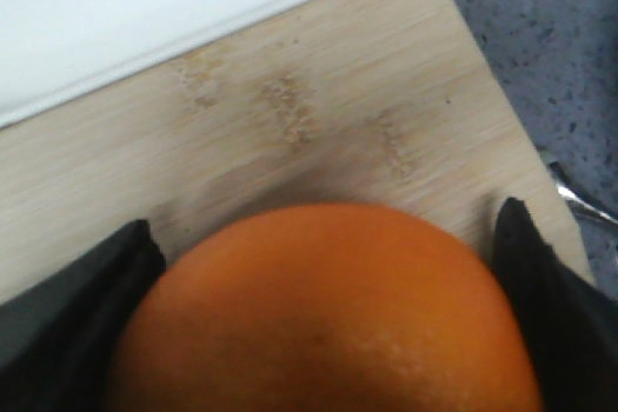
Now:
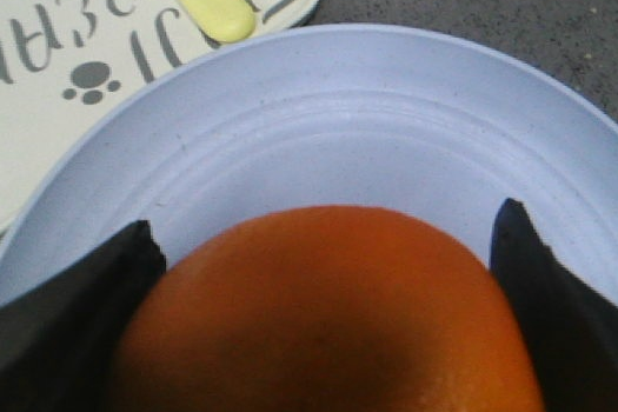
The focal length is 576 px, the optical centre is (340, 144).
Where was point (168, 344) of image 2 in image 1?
on the gripper
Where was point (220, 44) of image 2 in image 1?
out of view
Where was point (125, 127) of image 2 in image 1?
out of view
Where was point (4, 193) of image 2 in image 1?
out of view
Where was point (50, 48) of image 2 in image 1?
out of view
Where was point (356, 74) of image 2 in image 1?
out of view
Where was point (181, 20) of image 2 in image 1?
out of view
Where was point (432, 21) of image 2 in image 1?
out of view
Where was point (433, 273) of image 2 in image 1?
on the gripper
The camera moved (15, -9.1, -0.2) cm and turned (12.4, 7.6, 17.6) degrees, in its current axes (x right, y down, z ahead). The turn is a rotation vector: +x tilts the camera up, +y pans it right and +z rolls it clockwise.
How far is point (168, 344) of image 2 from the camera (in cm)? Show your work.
Match in image 1: it moves with the camera, so can't triangulate
Depth ≈ 8.4 cm
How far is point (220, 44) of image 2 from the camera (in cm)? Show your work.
Match in image 1: out of view, so can't triangulate
Depth ≈ 23.5 cm
